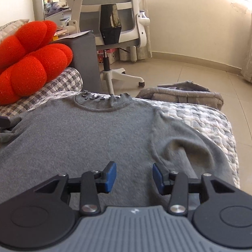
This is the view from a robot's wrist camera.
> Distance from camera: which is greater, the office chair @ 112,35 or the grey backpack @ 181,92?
The office chair.
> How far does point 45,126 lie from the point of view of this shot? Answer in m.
~0.28 meters.
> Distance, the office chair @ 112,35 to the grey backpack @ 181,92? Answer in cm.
~64 centimeters.
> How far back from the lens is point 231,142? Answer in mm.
~230 millimeters.
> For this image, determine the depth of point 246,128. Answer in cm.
~78 centimeters.
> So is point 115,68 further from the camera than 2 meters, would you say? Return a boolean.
False
